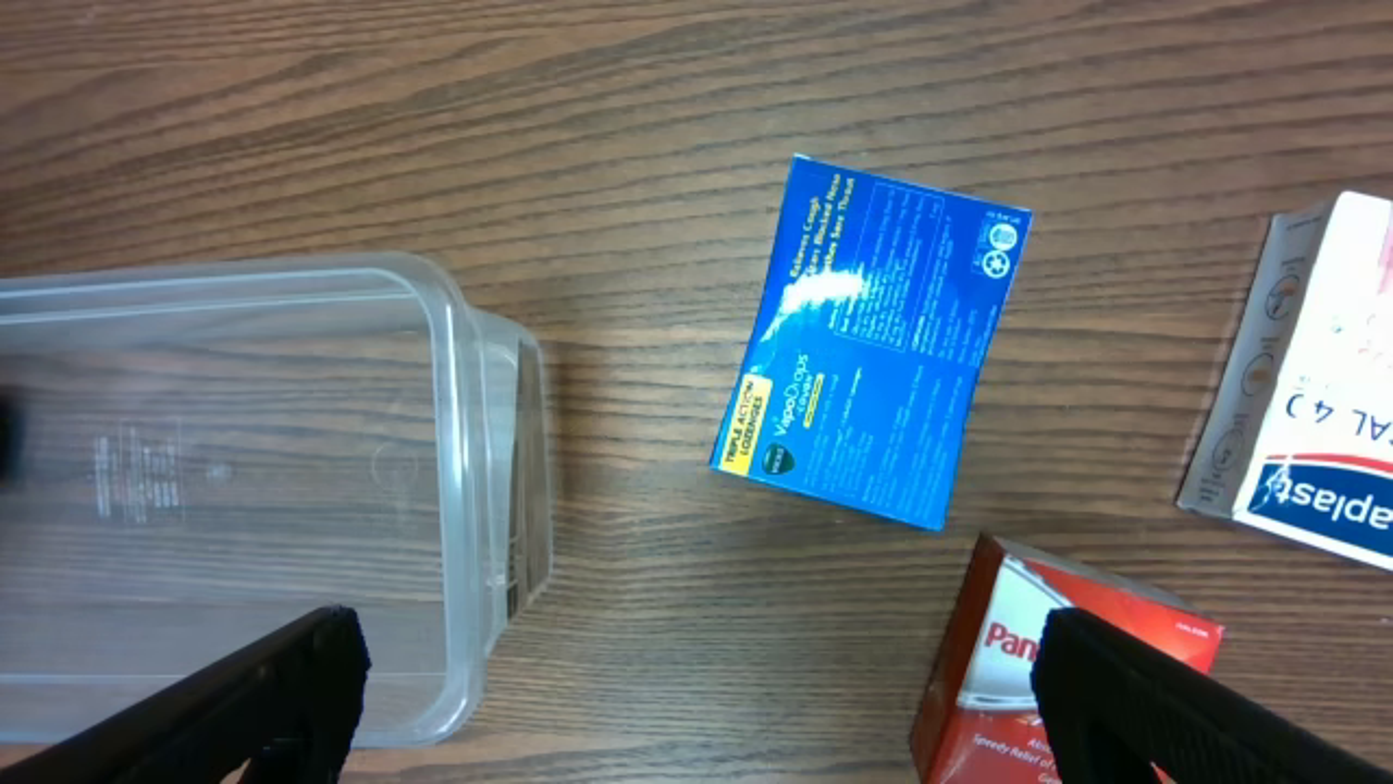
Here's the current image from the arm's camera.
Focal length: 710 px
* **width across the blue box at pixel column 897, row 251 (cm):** 7.4
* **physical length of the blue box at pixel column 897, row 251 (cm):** 11.0
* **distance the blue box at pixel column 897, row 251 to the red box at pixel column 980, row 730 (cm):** 16.1
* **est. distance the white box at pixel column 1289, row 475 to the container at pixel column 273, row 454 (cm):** 37.2
